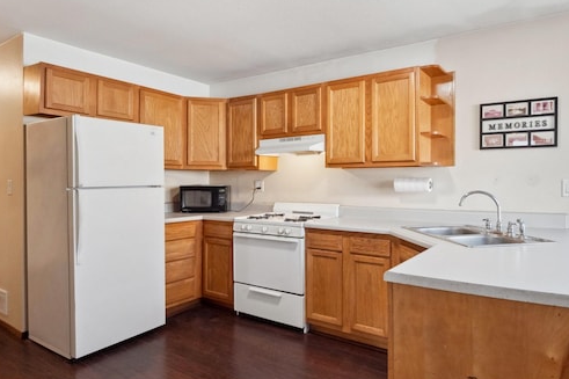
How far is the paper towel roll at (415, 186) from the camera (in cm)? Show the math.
Edges: (393, 185), (432, 185)
True size: about 32.3 cm
Apparent size = 432 - 393 = 39 px
Focal length: about 360 px
Depth = focal length * true size / apparent size = 360 * 32.3 / 39 = 298.2 cm
